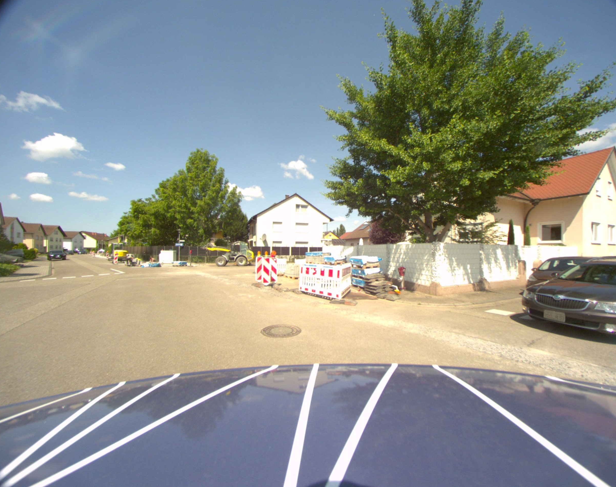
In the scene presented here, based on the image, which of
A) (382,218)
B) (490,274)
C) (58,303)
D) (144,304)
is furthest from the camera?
(382,218)

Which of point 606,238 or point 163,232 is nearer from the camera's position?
point 606,238

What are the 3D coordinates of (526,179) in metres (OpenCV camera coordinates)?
(6.70, -1.95, 6.86)

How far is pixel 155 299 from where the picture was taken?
760 cm

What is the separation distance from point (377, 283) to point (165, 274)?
1370 centimetres

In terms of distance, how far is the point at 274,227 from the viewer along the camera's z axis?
33.4 metres

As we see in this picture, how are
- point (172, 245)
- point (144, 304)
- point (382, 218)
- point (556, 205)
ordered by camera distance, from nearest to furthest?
point (144, 304) → point (382, 218) → point (556, 205) → point (172, 245)

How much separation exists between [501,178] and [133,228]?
115 ft

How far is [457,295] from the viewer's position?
8441 mm

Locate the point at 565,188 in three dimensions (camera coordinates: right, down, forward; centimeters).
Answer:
(1667, -353, 1441)

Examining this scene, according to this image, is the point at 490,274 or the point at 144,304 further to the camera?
the point at 490,274

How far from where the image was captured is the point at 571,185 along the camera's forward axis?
1436 cm

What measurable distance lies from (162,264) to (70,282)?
43.9 ft

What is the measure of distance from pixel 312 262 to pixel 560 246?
1519cm

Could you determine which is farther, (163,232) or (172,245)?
(172,245)

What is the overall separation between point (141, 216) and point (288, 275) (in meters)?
23.5

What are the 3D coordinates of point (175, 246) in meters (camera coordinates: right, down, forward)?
(-15.62, 0.41, 28.07)

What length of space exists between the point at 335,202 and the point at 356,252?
12.8ft

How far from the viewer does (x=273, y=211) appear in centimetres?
3314

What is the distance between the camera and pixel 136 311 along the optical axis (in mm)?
6211

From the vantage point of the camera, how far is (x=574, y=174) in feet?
49.5

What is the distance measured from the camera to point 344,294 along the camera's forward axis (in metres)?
7.93

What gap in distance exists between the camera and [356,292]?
10.0m
